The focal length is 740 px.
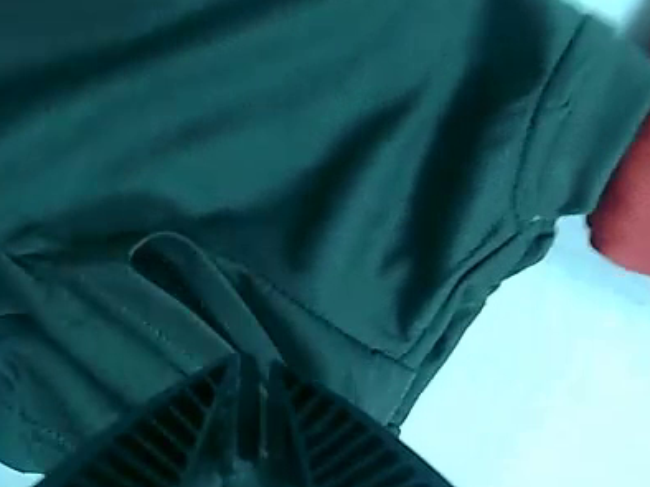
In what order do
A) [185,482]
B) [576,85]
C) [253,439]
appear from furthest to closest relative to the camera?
1. [576,85]
2. [253,439]
3. [185,482]

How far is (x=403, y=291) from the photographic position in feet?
0.708

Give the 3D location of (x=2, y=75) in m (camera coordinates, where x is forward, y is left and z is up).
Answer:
(0.206, 0.089, 0.046)

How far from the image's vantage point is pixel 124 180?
0.702ft

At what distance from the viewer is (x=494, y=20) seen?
208 millimetres

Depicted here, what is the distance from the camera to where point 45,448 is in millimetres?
229

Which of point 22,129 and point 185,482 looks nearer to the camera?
point 185,482

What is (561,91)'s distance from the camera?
0.200 metres

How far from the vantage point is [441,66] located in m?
0.211

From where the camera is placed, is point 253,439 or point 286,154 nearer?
point 253,439

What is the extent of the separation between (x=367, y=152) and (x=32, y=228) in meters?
0.100

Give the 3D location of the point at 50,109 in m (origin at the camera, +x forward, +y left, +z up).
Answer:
(0.208, 0.077, 0.037)

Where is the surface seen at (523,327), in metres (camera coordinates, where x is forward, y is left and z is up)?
(0.231, -0.061, -0.026)

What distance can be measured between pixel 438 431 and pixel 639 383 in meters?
0.065

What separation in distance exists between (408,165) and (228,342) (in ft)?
0.242

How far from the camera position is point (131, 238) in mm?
214

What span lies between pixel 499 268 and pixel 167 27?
0.376 ft

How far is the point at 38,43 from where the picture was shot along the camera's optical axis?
20.5 cm

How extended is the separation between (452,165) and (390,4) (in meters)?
0.047

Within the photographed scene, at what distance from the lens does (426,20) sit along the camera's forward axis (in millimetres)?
208

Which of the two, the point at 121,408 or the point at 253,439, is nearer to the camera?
the point at 253,439

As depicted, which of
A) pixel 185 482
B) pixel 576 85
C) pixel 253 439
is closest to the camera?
pixel 185 482
